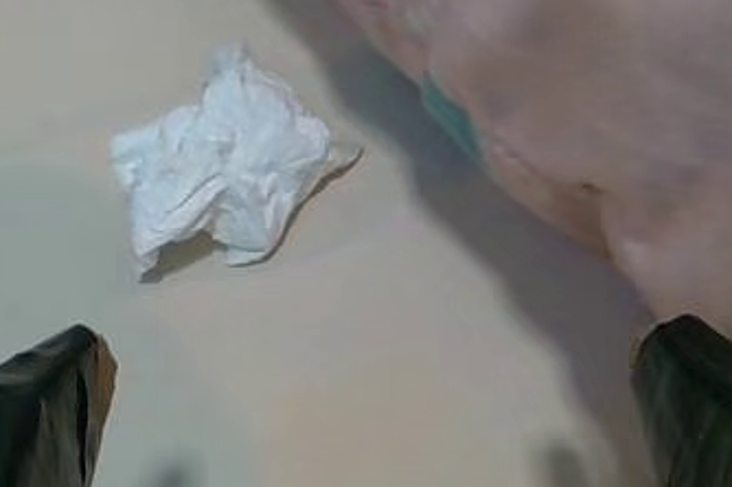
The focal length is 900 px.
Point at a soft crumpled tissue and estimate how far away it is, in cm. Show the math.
Location: (224, 161)
Edges: (135, 256), (292, 93)
Apparent span = √((292 - 135)² + (256 - 93)²) = 226 px
True span ≈ 5.6 cm
Distance = focal length · true span / apparent span = 900 · 5.6 / 226 = 22.3 cm
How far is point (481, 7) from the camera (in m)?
0.137
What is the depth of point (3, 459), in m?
0.075
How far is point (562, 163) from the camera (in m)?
0.139
